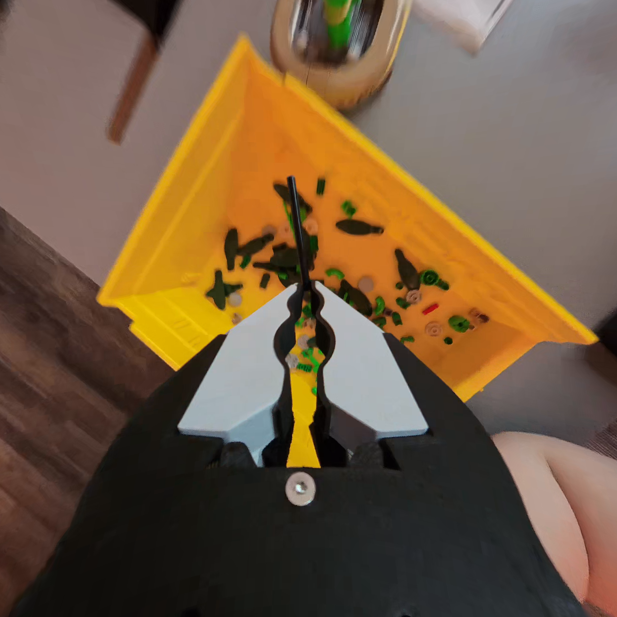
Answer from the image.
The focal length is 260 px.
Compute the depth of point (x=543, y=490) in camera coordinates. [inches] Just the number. 8.5
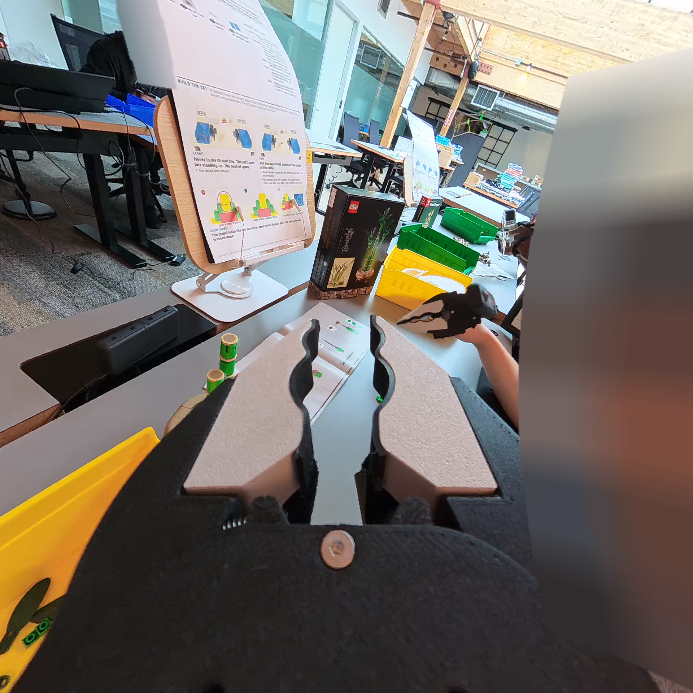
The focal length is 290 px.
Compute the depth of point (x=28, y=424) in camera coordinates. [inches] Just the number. 14.0
